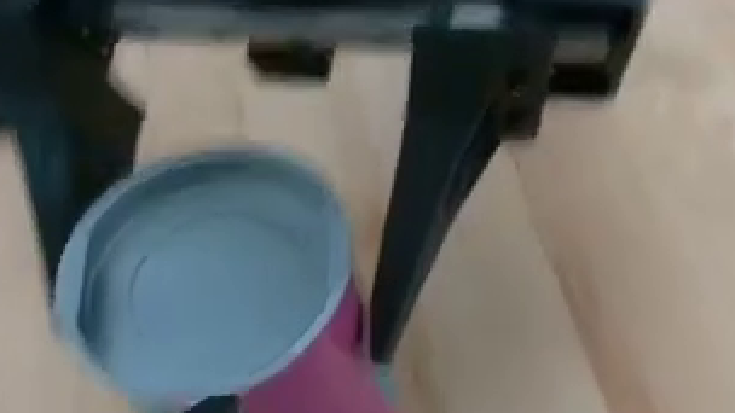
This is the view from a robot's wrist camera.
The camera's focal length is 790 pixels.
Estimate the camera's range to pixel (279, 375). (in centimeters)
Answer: Roughly 15.9 cm from the viewpoint.
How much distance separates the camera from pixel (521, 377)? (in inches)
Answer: About 8.9 in from the camera.
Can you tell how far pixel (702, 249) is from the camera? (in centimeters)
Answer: Looks like 24.4 cm.
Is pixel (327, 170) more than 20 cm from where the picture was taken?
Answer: Yes
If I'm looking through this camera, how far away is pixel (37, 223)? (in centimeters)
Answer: Maybe 19.7 cm.
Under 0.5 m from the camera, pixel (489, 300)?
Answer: Yes
